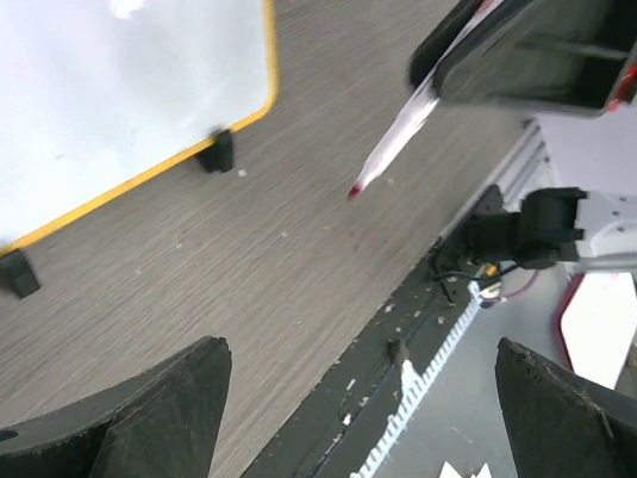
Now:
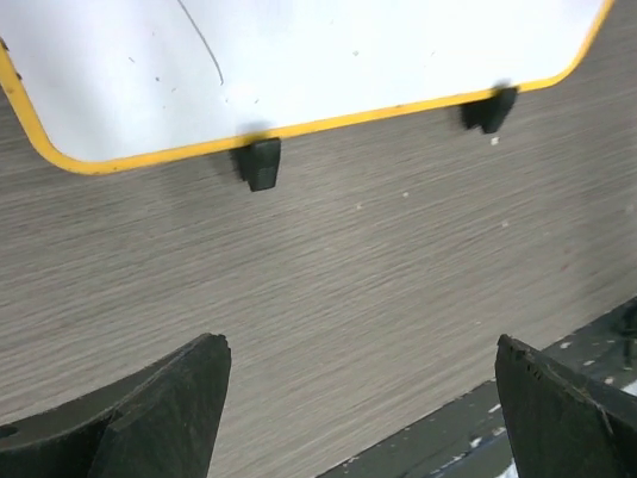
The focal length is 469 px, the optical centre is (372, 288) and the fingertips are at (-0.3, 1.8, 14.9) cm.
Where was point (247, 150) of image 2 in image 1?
out of view
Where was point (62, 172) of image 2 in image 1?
out of view
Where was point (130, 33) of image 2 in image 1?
out of view
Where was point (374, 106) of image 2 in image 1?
[103, 191]
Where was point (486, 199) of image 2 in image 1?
[257, 221]
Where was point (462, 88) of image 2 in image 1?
[181, 147]
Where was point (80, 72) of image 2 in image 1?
out of view
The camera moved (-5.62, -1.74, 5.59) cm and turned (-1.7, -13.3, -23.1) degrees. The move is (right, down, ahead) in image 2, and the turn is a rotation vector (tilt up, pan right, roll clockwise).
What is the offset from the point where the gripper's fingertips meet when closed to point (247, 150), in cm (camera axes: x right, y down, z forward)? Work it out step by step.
Same point in image 1: out of view, so can't triangulate
Depth by eye ≈ 21.7 cm
Right of the camera = (x - centre x) × depth / focal length = (247 - 372) × 21.7 / 469 = -5.8 cm
Down from the camera = (y - centre y) × depth / focal length = (150 - 288) × 21.7 / 469 = -6.4 cm
Offset = (right, down, depth) - fingertips = (-5.8, -6.4, 21.7) - (-0.3, 1.8, 14.9) = (-5.5, -8.2, 6.8) cm
Between the fingers? no
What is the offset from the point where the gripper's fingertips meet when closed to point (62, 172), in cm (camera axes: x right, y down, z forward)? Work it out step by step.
Same point in image 1: out of view, so can't triangulate
Depth by eye ≈ 20.3 cm
Right of the camera ≈ -13.6 cm
Down from the camera ≈ -5.1 cm
Offset = (right, down, depth) - fingertips = (-13.6, -5.1, 20.3) - (-0.3, 1.8, 14.9) = (-13.3, -6.9, 5.4) cm
Between the fingers? no
